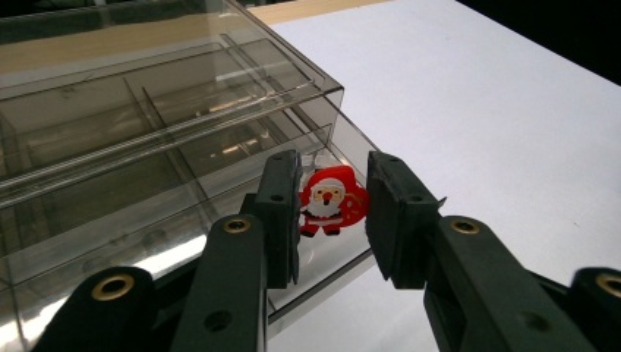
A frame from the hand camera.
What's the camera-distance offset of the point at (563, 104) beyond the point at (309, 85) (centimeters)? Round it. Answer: 21 cm
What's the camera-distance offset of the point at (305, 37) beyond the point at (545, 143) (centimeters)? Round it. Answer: 8 cm
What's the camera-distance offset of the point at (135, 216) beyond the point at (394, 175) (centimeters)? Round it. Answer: 4 cm
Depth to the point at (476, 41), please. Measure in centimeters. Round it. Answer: 45 cm
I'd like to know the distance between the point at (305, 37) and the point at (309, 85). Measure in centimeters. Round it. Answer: 27 cm
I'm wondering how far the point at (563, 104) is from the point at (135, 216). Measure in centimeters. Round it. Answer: 45 cm
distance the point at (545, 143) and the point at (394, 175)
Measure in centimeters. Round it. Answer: 31 cm
